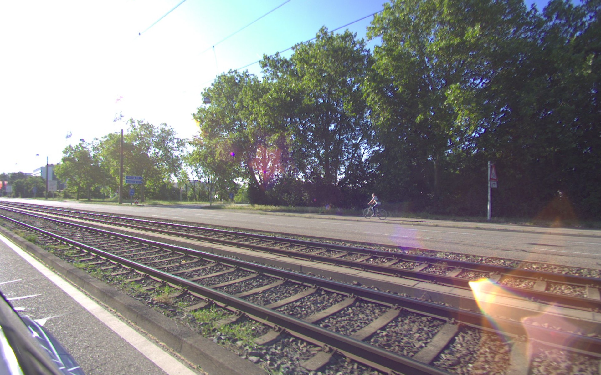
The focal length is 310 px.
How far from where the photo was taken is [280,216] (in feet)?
84.5

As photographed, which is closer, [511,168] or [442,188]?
[511,168]

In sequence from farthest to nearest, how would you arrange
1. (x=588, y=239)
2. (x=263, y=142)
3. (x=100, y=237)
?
(x=263, y=142), (x=588, y=239), (x=100, y=237)

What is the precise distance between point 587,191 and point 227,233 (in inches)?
785

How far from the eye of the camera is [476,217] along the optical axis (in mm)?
21596

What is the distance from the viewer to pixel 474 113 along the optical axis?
17.3 m

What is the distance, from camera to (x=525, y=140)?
22.0m

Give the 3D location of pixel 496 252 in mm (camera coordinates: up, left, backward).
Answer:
(-1719, -5414, -8423)

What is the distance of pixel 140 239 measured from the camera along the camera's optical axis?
1067 centimetres

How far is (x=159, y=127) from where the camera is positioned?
53792 millimetres

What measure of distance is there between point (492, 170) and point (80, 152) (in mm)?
80692

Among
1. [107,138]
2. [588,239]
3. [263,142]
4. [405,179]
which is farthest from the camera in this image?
[107,138]

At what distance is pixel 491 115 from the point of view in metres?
18.3

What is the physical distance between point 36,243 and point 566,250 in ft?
51.4

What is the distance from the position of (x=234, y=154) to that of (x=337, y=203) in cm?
1162

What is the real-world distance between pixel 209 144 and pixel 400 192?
23.6 m

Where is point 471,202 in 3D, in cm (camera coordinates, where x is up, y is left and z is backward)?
(-107, -1240, -2207)

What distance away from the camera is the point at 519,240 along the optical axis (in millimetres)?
11645

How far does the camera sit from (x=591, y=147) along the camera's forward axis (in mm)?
17674

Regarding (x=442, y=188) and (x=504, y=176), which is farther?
(x=442, y=188)

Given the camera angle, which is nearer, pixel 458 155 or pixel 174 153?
pixel 458 155

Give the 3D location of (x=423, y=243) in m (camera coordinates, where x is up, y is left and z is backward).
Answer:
(-1.77, -4.05, -9.94)

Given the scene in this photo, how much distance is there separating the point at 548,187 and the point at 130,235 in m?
23.5
